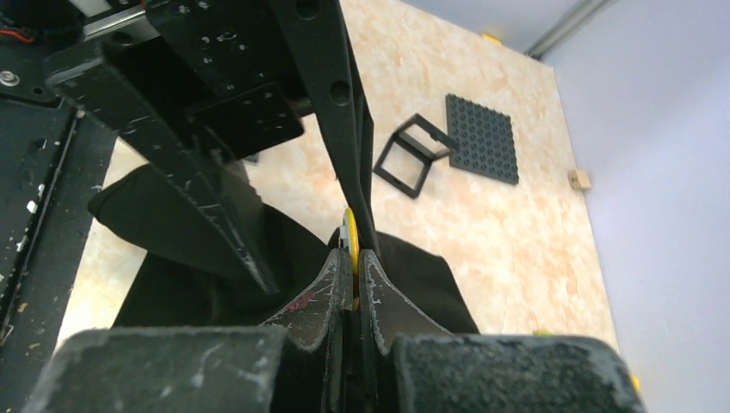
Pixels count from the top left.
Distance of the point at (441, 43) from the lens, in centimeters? 63.6
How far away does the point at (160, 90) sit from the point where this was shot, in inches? 5.7
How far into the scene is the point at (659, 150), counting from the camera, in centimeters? 56.4
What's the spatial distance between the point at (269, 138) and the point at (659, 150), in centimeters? 62.5
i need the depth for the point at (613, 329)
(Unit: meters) 0.576
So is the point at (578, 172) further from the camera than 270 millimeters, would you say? yes
